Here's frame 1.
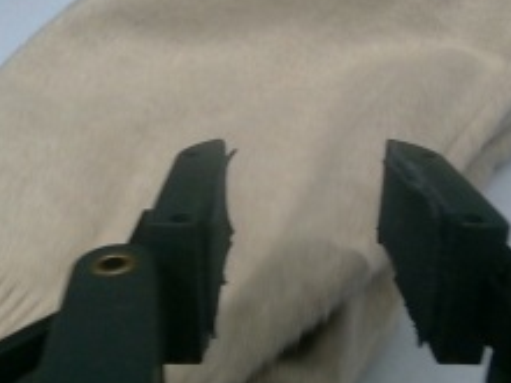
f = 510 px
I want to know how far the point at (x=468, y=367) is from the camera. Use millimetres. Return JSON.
{"result_mm": 154}
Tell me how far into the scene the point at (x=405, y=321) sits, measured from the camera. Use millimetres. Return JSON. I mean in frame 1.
{"result_mm": 168}
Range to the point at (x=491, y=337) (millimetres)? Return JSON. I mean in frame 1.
{"result_mm": 75}
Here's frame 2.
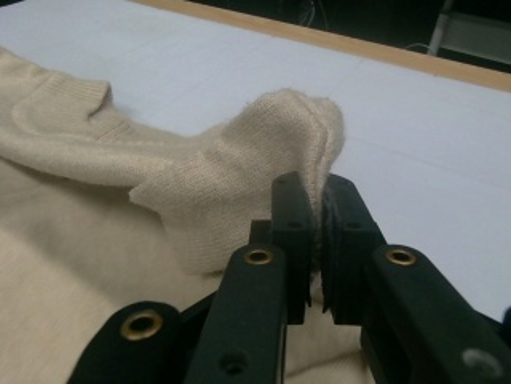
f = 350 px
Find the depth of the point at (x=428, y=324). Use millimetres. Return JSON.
{"result_mm": 51}
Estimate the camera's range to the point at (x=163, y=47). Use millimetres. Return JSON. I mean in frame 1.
{"result_mm": 232}
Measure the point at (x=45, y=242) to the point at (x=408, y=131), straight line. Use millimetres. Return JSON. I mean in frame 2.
{"result_mm": 270}
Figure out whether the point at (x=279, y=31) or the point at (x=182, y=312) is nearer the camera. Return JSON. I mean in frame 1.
{"result": "point at (x=182, y=312)"}
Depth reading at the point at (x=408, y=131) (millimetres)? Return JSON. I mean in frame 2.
{"result_mm": 285}
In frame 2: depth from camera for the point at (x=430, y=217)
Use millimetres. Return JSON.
{"result_mm": 218}
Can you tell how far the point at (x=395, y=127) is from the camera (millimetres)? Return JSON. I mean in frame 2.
{"result_mm": 290}
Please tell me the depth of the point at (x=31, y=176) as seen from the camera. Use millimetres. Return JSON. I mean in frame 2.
{"result_mm": 224}
